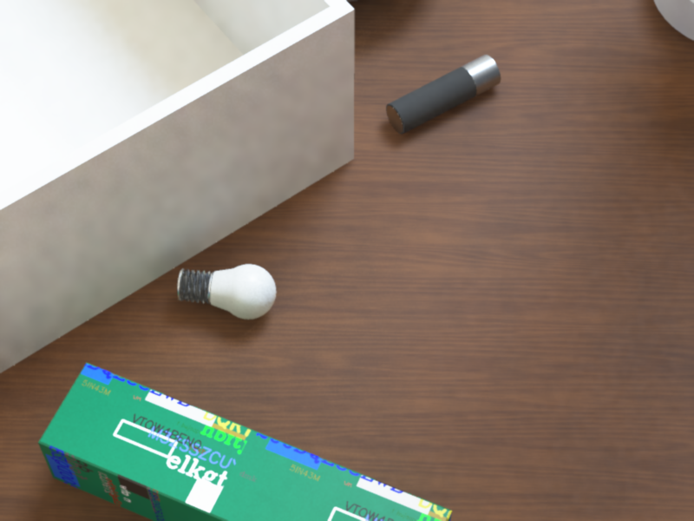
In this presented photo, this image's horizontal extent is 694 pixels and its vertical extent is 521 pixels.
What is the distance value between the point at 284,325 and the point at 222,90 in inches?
5.19

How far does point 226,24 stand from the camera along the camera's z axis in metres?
0.83

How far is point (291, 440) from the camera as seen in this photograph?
0.70 metres

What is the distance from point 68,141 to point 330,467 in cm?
25.8

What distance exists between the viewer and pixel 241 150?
28.27 inches

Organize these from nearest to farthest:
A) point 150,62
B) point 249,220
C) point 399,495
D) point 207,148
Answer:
point 399,495 → point 207,148 → point 249,220 → point 150,62

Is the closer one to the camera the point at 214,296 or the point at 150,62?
the point at 214,296

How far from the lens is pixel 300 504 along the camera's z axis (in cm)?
64.3

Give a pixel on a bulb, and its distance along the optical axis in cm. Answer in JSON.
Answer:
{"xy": [230, 289], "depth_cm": 72.2}

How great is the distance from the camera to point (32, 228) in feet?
2.15

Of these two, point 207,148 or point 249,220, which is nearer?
point 207,148

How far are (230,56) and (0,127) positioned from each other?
134 millimetres

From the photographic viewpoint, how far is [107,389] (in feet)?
2.21

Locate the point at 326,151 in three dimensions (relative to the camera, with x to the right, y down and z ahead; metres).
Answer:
(-0.011, -0.057, 0.770)

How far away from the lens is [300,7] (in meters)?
0.72

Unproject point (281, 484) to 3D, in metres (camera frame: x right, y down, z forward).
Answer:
(-0.029, 0.099, 0.648)

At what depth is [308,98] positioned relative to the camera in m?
0.72

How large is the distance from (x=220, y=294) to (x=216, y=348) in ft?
0.09
